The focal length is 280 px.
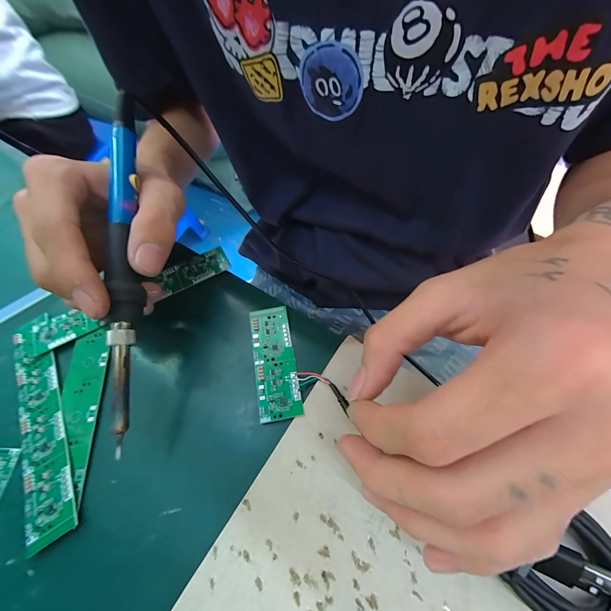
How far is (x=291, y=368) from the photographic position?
174mm

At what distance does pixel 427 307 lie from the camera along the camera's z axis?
12.0 cm

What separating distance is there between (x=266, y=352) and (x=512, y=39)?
235 millimetres

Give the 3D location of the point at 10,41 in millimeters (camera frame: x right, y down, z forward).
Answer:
(-664, -593, 647)

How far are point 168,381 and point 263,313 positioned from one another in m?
0.09

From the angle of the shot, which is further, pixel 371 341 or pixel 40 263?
pixel 40 263

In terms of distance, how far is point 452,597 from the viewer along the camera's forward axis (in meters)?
0.12

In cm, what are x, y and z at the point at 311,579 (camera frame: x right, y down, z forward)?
(0.3, 12.4, 12.7)

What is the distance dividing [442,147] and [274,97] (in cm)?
14.3

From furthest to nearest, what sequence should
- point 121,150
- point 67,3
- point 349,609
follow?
point 67,3 → point 121,150 → point 349,609

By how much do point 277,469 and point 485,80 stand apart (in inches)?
10.65

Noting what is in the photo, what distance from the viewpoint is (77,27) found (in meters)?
1.40

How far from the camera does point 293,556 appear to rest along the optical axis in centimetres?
13.1

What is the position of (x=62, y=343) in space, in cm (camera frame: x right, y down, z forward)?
(-16.5, 2.6, 19.4)

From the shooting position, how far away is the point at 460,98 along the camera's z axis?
0.20 m

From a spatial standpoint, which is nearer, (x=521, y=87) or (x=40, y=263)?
(x=40, y=263)

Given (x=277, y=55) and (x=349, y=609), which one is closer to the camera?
(x=349, y=609)

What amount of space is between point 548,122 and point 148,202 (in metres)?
0.25

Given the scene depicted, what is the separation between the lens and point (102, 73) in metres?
1.46

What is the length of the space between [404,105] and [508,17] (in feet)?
0.22

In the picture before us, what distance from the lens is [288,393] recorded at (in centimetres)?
16.6

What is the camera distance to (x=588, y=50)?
0.506 ft

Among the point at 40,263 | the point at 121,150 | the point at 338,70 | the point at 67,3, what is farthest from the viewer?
the point at 67,3
